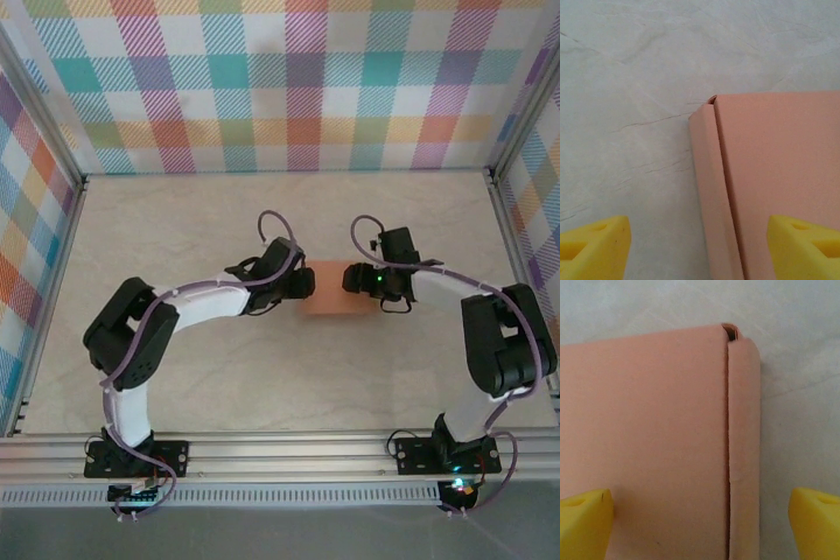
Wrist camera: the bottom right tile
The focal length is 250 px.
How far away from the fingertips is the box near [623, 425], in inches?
approximately 1.6 inches

